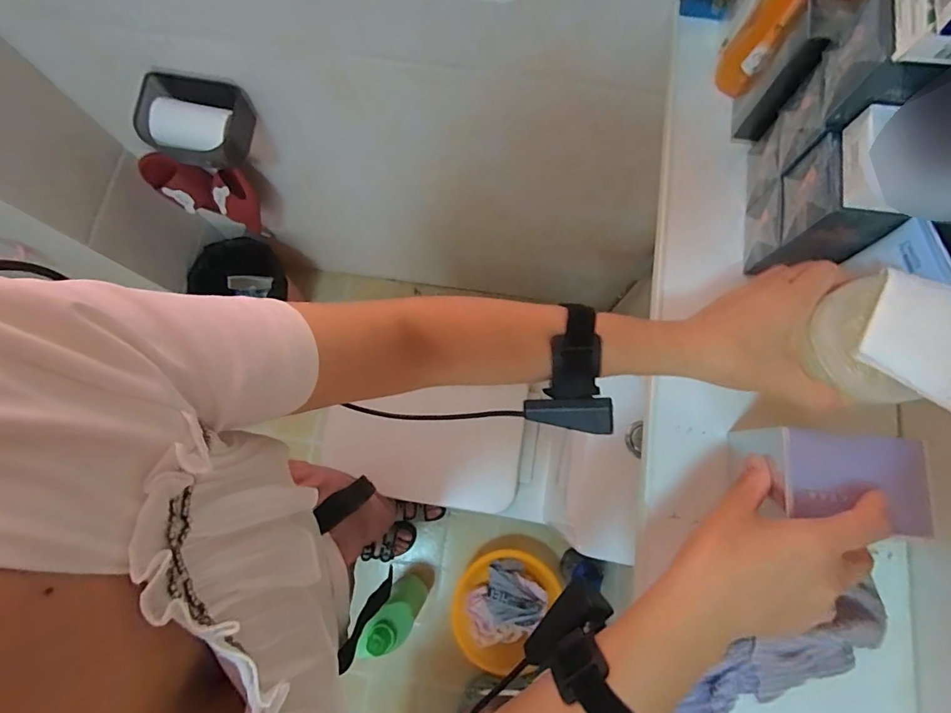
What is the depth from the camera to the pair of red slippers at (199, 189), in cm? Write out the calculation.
Opposite edges: (137, 163), (260, 207)
Physical span across the view ≈ 29.1 cm
Span in pixels = √((260 − 137)² + (207 − 163)²) = 131 px
Focal length ≈ 450 px
Depth = focal length × physical span / span in pixels = 450 × 29.1 / 131 = 100.0 cm
